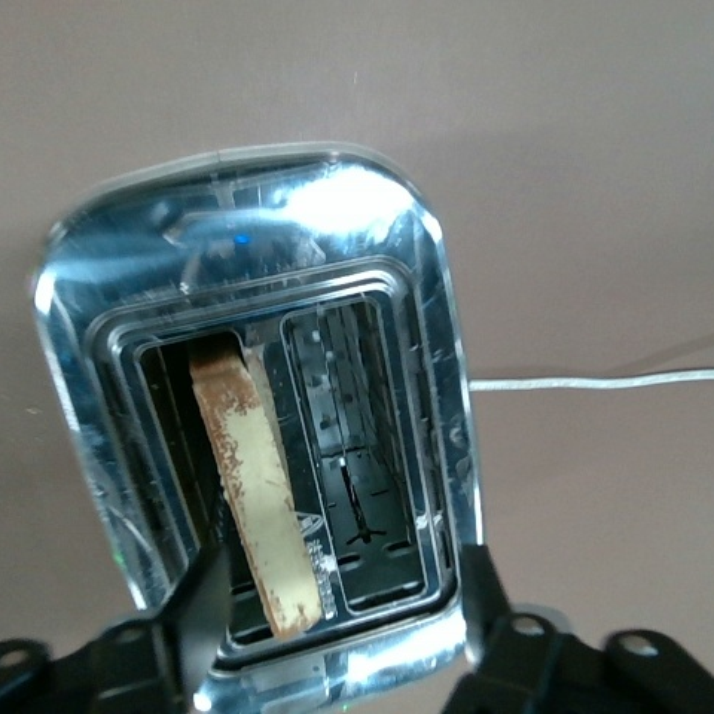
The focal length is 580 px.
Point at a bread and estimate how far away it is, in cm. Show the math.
Location: (255, 493)
Opposite edges: (227, 498), (287, 481)
Span in pixels = sqrt((287 - 227)**2 + (498 - 481)**2) = 62 px
Physical span ~ 2.2 cm
Distance from the camera = focal length * physical span / span in pixels = 580 * 2.2 / 62 = 20.6 cm
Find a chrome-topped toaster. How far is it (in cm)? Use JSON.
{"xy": [246, 223], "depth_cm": 19.4}
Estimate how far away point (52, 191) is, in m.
0.337
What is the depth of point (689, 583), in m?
0.538
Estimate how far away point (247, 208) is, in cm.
19.4
